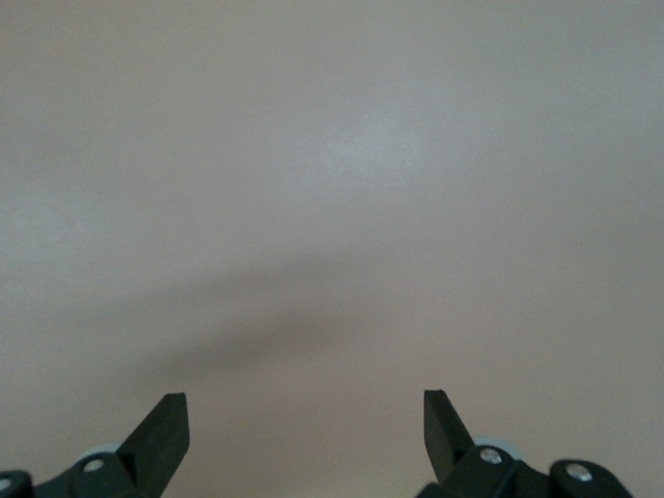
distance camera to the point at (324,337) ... 0.605 metres.
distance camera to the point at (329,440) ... 0.625 metres.
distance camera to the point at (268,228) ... 0.583 metres.
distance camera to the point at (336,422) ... 0.622 metres.
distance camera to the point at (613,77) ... 0.572 metres.
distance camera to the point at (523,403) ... 0.628 metres.
